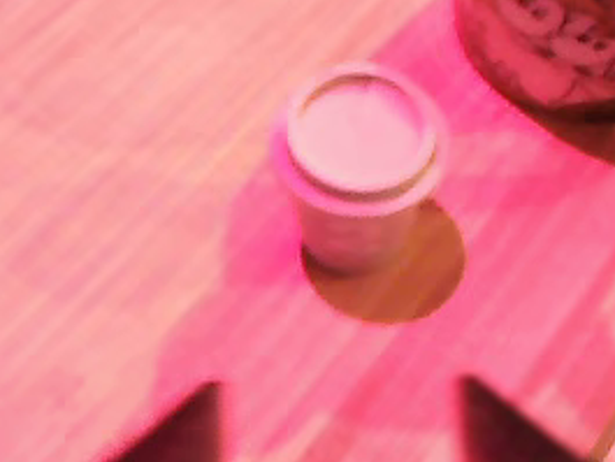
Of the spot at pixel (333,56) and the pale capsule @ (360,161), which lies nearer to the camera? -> pale capsule @ (360,161)
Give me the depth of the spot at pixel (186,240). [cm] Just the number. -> 24.6
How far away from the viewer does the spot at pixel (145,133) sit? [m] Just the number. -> 0.261
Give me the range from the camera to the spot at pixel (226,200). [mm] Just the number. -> 251
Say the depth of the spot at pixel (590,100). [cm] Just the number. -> 25.3
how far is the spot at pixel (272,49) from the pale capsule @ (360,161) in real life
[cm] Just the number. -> 7.7
